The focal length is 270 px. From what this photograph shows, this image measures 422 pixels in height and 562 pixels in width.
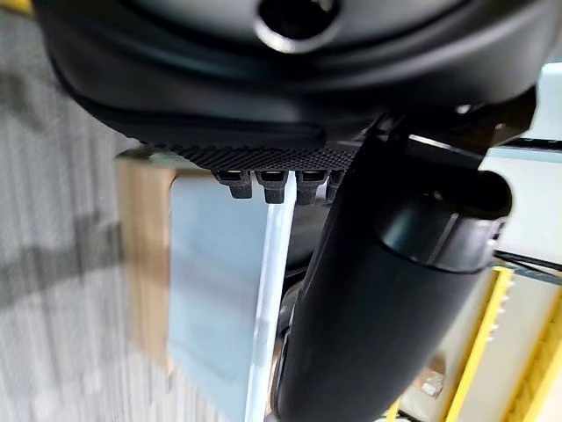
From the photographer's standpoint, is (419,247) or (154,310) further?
(154,310)

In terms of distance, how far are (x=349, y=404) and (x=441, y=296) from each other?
1.91 inches

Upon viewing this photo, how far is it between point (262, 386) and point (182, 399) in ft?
2.432

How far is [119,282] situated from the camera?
0.661 meters

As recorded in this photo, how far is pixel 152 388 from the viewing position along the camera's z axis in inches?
33.67

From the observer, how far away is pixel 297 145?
68mm

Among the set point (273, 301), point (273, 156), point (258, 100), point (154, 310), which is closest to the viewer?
point (258, 100)

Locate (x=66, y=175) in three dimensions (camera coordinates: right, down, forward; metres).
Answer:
(-0.438, -0.088, 0.512)

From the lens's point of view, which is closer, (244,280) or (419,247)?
(419,247)

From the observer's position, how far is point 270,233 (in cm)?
39.1

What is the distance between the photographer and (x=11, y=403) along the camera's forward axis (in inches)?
21.00

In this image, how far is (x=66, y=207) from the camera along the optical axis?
1.731 ft

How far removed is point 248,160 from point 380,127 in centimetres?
4.6

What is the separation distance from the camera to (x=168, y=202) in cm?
58.0

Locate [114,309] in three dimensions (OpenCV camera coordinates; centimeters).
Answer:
(-45.0, 21.9, 66.9)

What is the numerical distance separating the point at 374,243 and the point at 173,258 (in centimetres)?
62.1

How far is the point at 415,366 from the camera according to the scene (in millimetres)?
78

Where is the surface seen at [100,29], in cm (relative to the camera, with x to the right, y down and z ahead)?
(-3.1, -3.0, 4.2)

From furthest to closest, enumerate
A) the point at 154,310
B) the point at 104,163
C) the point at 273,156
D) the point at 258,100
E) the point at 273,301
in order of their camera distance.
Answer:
the point at 154,310 > the point at 104,163 > the point at 273,301 > the point at 273,156 > the point at 258,100

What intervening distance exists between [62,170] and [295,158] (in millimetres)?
608

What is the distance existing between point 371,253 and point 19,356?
78.5 cm

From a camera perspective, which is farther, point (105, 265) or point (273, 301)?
point (105, 265)

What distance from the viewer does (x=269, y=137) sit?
2.54 inches
